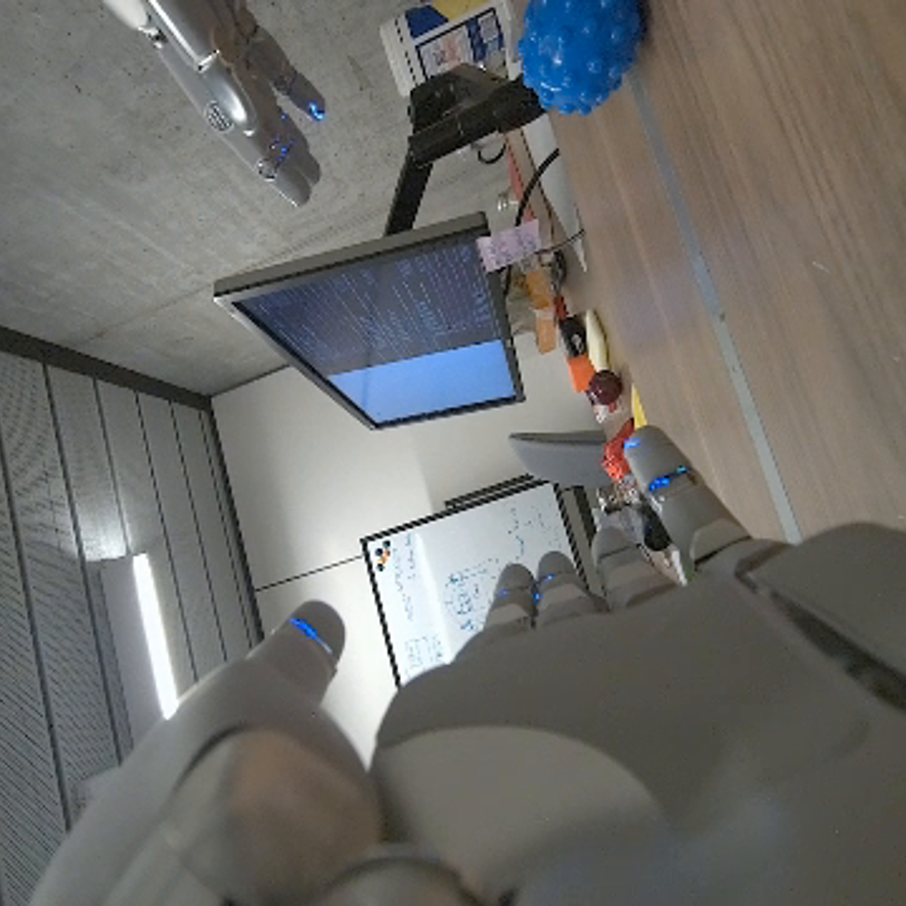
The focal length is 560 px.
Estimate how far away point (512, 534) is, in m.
2.040
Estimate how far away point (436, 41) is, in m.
0.931
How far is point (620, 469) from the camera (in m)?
0.841
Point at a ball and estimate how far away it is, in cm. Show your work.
Location: (582, 49)
Edge pixels: (522, 57), (635, 57)
Size in pixels = 635 - 522 = 113 px
Real size ≈ 5.6 cm
Distance from the camera = focal length × real size / size in pixels = 560 × 5.6 / 113 = 27.8 cm
